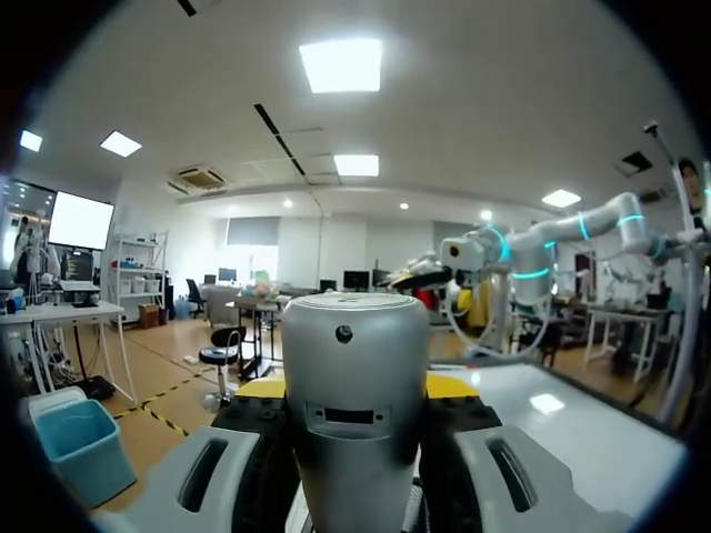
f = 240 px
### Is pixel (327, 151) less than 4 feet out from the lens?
no

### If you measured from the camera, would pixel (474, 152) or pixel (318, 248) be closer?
pixel (474, 152)

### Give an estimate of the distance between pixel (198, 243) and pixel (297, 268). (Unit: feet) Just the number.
8

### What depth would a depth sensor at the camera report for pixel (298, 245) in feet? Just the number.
16

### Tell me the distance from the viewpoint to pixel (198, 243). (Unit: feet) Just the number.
14

